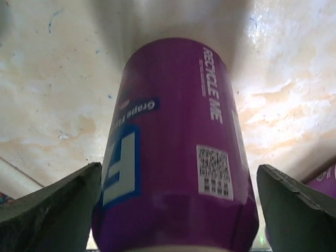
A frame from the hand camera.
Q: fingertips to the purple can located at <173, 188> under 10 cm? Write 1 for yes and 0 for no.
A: 1
